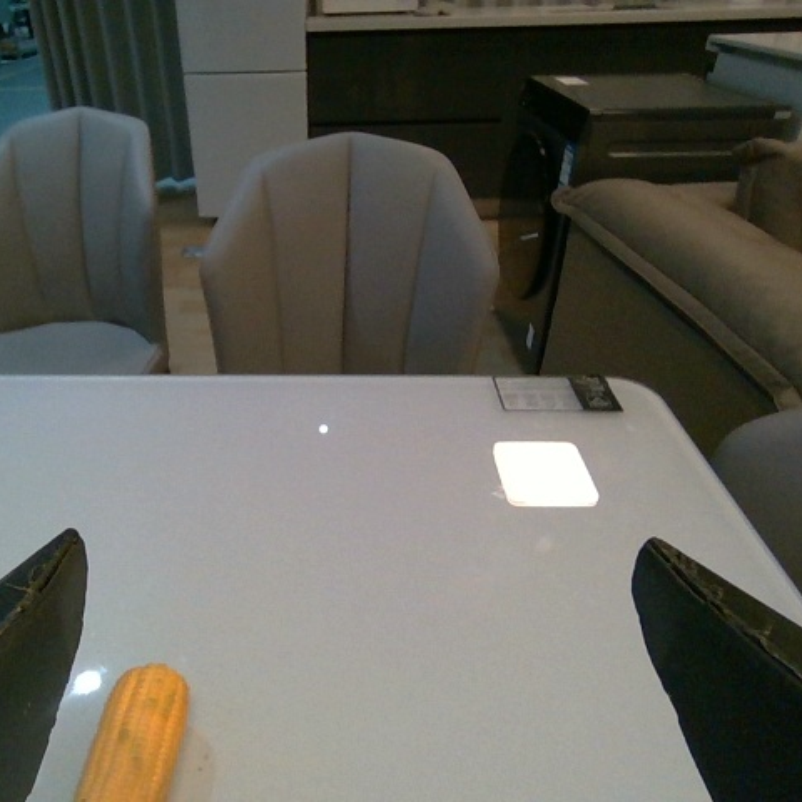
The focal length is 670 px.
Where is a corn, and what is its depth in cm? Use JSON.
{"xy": [142, 722], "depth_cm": 38.5}
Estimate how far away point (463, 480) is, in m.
0.665
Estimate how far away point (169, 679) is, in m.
0.415
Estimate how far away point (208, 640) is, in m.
0.497
